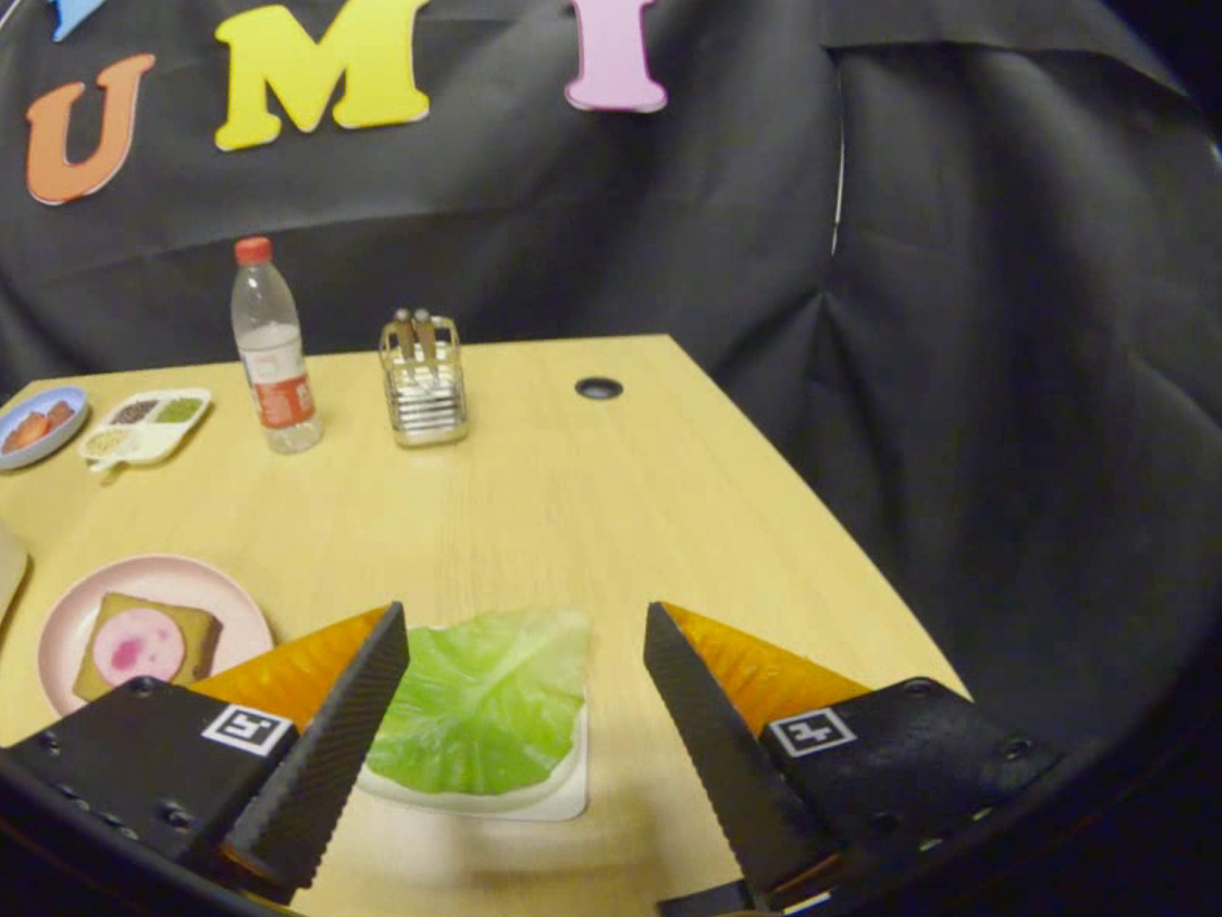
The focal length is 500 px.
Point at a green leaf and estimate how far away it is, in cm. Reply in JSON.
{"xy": [483, 699], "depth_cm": 21.7}
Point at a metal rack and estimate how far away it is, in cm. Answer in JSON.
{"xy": [423, 381], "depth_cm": 46.6}
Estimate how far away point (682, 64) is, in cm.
63.0
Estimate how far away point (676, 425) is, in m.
0.520
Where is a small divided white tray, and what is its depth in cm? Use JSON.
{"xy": [147, 426], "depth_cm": 46.1}
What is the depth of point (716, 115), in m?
0.682
